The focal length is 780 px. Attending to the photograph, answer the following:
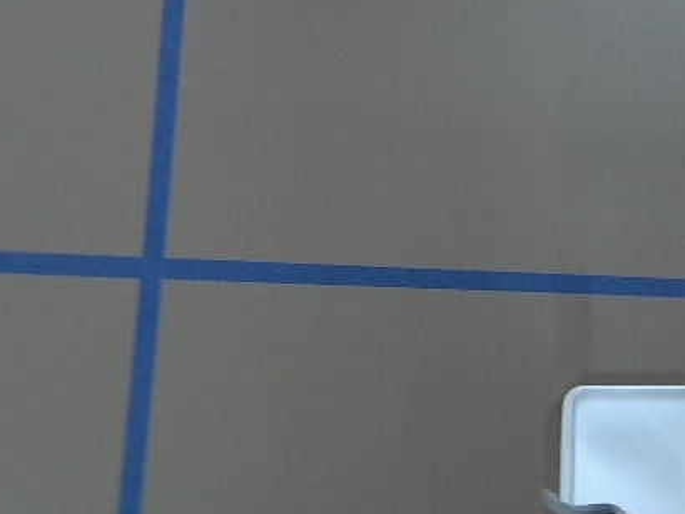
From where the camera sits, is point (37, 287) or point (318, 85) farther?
point (318, 85)

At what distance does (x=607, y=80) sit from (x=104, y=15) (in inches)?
9.80

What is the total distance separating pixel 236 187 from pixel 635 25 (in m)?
0.227

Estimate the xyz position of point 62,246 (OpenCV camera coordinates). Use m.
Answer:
(-0.119, -0.005, 0.343)

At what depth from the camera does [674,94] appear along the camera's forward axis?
1.316 feet

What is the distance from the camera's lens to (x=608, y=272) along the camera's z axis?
1.278 ft

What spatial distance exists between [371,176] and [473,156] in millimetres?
53

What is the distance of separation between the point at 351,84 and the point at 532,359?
16.1 centimetres

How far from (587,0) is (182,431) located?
0.957 ft

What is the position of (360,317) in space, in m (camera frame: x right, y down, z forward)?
(0.008, 0.028, 0.365)

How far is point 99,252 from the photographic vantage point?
13.62 inches

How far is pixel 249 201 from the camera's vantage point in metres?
0.358

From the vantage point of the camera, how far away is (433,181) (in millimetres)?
374

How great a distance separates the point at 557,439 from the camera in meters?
0.380

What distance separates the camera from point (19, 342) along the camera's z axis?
33.9 cm

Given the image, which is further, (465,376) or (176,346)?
(465,376)

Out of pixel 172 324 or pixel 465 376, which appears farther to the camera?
pixel 465 376

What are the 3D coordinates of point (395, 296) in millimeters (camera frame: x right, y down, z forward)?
(25, 19, 369)

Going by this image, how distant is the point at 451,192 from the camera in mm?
376

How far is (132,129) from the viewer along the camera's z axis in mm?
350

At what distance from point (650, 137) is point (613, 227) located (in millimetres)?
54
